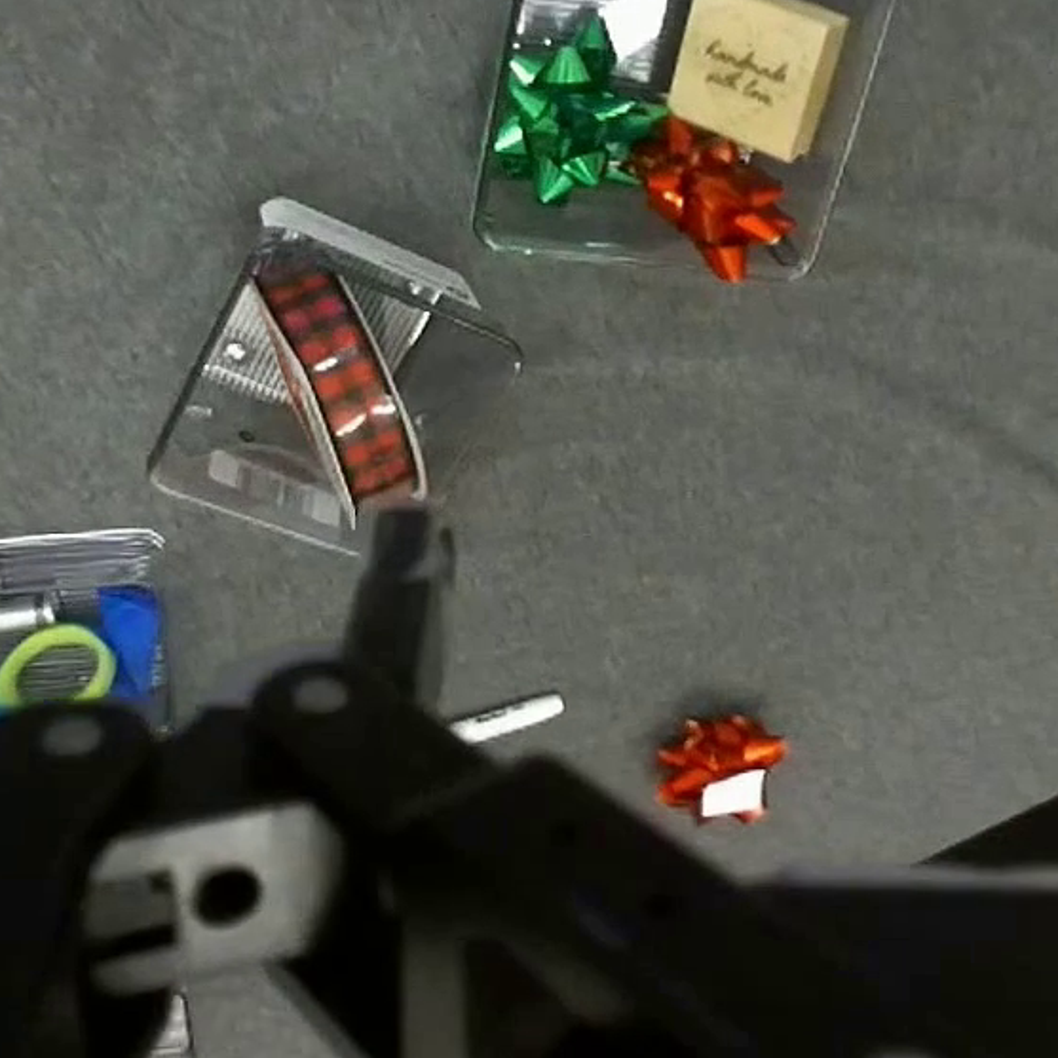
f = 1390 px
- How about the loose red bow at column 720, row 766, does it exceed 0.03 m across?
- Yes
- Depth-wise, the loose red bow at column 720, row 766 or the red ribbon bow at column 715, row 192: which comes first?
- The red ribbon bow
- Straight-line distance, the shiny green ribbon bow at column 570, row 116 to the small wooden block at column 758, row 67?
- Approx. 0.070 m
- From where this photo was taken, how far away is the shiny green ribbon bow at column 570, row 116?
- Approx. 0.508 m
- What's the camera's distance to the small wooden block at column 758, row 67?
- Approx. 0.492 m
